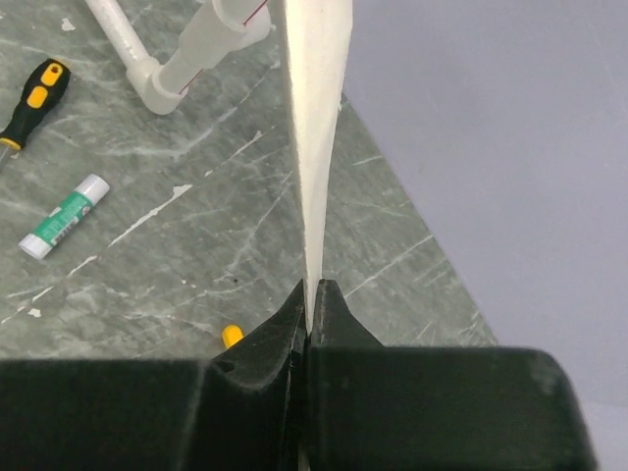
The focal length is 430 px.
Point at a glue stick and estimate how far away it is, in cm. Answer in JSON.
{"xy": [40, 240], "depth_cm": 33.2}
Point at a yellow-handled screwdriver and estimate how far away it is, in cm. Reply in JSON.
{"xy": [45, 85], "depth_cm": 34.7}
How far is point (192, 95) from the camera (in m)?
0.456
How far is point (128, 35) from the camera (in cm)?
39.3
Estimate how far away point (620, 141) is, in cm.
45.8
